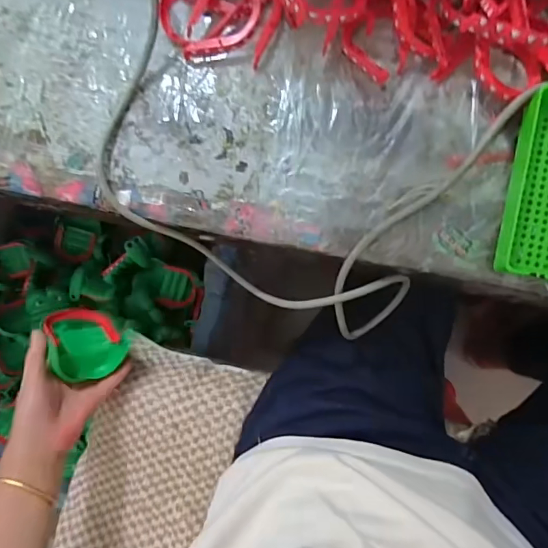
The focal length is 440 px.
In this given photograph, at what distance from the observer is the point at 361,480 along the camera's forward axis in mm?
360

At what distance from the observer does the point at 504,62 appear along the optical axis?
0.386m

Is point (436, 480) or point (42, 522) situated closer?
point (436, 480)

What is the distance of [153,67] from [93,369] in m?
0.355

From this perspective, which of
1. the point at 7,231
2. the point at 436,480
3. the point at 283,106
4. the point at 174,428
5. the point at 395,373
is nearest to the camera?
the point at 436,480

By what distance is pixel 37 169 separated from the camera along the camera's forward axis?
1.391 ft

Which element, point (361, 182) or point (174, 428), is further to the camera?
point (174, 428)

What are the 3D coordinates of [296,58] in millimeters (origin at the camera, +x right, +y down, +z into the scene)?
(21, -201, 408)

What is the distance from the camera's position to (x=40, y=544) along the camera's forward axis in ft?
1.305

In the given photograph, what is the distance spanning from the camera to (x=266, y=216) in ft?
1.299

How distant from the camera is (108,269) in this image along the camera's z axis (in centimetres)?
82.0

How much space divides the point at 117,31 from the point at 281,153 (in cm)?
20.7

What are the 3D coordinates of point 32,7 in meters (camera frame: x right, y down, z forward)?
(-0.241, -0.267, 0.438)

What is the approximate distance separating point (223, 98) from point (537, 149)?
276 millimetres

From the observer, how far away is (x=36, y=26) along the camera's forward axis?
0.436 m

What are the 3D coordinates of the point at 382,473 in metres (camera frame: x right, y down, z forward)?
(0.090, 0.164, 0.360)

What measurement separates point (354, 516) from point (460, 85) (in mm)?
370

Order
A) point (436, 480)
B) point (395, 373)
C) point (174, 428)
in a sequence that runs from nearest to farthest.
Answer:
point (436, 480)
point (395, 373)
point (174, 428)

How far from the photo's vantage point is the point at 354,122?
39.1 cm

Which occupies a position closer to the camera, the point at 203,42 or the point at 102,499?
the point at 203,42

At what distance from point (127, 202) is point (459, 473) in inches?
15.15

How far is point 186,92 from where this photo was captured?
0.413 m

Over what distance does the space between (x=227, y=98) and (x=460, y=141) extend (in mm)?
213
